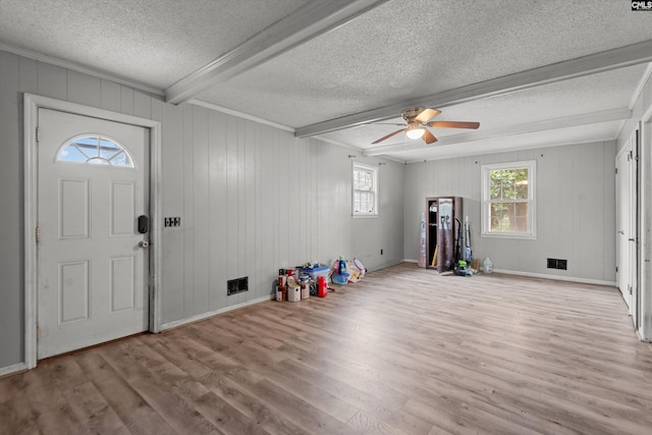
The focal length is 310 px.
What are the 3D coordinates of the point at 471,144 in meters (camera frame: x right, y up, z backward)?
(2.60, 1.32, -5.59)

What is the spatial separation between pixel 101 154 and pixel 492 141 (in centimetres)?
565

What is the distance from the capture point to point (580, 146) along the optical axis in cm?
546

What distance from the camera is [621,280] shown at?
4637 mm

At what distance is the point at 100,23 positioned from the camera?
7.04ft

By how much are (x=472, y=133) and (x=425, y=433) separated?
14.5 feet

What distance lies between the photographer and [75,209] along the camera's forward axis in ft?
9.12

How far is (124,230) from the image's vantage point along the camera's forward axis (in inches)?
122

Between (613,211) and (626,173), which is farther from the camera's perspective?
(613,211)

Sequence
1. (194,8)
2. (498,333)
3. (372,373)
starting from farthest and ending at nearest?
(498,333) > (372,373) > (194,8)

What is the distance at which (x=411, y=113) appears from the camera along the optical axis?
11.2 ft

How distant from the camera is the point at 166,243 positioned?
3354mm

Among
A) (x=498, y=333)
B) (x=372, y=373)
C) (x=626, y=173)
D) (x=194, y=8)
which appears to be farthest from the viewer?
(x=626, y=173)

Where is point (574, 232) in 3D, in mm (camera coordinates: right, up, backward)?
(4419, -272, -5551)

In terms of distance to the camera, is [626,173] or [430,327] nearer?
[430,327]

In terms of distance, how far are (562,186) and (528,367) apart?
4478mm

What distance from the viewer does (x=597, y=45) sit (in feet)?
7.88

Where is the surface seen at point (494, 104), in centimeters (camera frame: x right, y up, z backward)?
(202, 135, -373)

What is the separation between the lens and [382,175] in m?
6.91

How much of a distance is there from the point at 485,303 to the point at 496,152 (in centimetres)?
344

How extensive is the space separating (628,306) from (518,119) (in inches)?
109

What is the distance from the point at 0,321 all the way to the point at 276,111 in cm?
328
